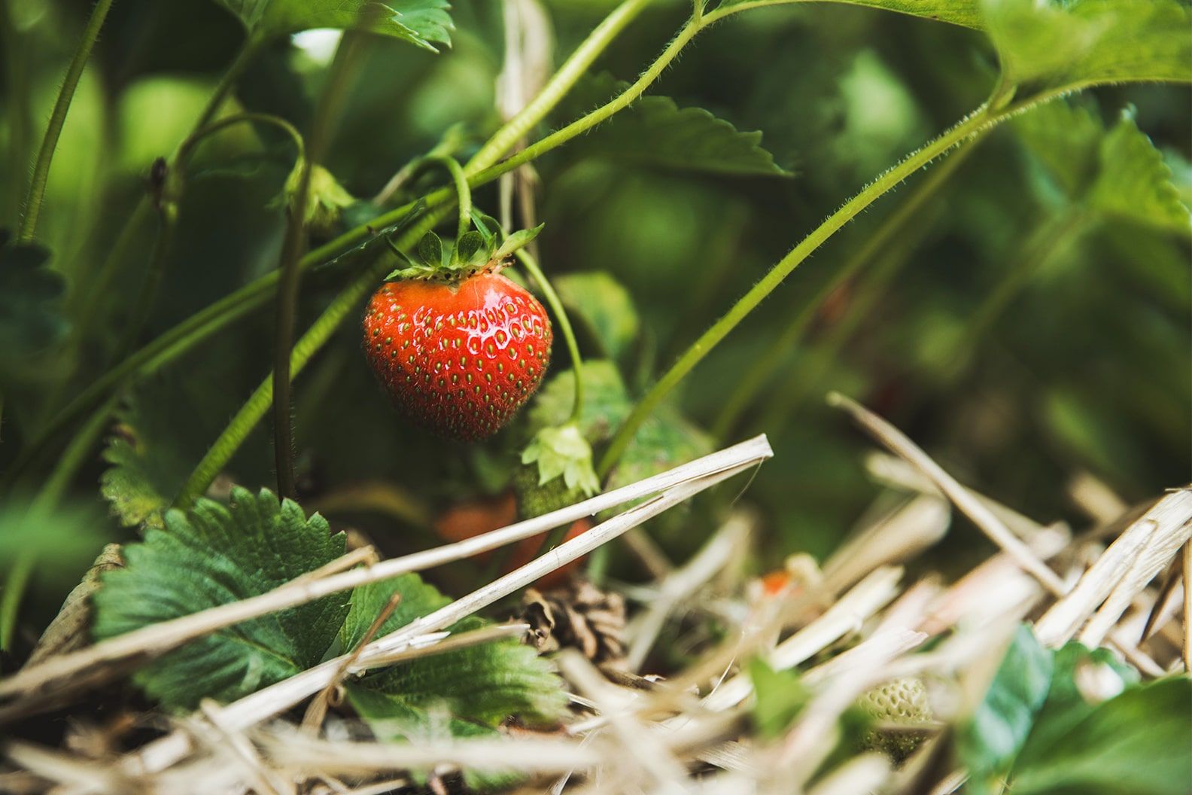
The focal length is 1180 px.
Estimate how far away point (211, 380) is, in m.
0.22
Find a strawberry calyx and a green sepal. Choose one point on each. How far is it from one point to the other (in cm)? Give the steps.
Strawberry calyx: at (461, 253), depth ≈ 18.5 cm
Green sepal: at (563, 458), depth ≈ 20.1 cm
Gap across the image ≈ 3.6 cm
Depth gap = 20.1 − 18.5 = 1.6 cm
Straight-line distance = √(gap across the image² + depth gap²) = √(3.6² + 1.6²) = 3.9 cm
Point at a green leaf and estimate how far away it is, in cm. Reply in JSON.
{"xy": [218, 578], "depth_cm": 17.4}
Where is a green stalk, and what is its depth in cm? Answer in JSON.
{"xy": [291, 263], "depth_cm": 17.5}
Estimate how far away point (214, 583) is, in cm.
17.3
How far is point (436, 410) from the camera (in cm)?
18.9
